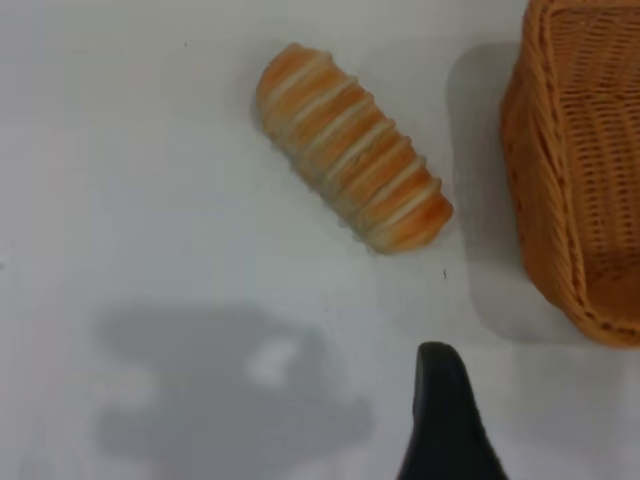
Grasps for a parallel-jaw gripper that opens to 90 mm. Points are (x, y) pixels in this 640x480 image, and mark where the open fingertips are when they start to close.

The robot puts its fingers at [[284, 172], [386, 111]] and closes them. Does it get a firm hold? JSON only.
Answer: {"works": true}

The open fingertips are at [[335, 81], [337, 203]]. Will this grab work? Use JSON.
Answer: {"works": false, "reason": "too_narrow"}

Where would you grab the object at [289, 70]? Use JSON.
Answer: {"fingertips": [[299, 195], [394, 115]]}

